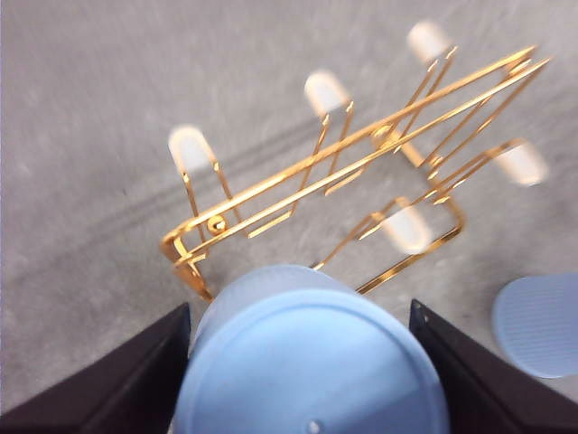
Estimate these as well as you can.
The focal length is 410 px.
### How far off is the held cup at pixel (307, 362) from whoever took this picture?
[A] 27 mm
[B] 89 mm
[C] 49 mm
B

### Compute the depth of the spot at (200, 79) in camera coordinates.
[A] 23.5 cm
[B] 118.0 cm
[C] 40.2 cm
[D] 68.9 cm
C

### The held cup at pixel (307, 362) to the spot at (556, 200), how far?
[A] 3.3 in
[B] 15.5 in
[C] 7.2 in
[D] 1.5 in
B

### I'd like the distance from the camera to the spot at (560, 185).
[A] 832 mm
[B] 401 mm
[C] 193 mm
B

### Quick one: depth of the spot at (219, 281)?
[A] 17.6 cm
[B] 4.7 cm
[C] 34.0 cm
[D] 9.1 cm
C

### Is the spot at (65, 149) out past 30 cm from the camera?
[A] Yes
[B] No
A

